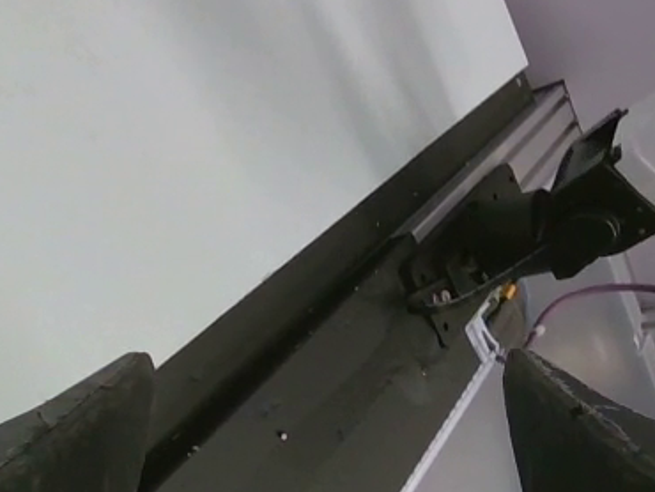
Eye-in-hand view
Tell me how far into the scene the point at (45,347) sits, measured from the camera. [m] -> 0.281 m
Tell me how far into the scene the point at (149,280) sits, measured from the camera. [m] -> 0.324 m
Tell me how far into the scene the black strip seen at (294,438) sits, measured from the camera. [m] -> 0.368 m
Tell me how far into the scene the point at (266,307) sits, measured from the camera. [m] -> 0.381 m
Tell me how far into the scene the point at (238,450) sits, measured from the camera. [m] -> 0.339 m
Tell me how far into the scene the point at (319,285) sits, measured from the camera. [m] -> 0.421 m
